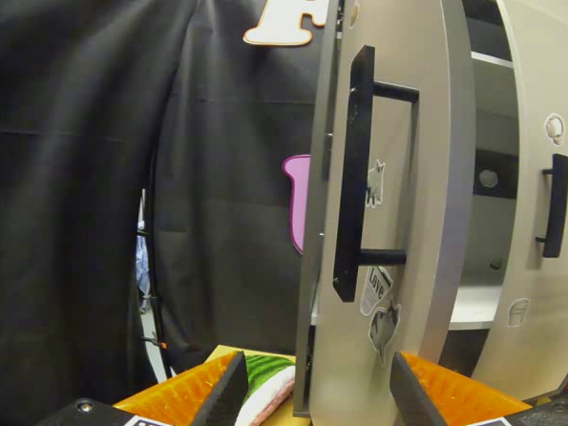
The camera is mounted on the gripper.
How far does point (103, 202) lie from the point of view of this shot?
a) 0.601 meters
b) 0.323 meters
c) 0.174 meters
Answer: a)
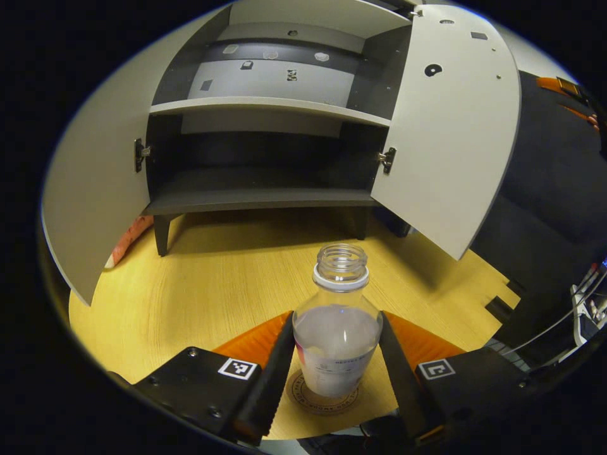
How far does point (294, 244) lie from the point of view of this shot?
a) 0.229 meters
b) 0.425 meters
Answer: b)
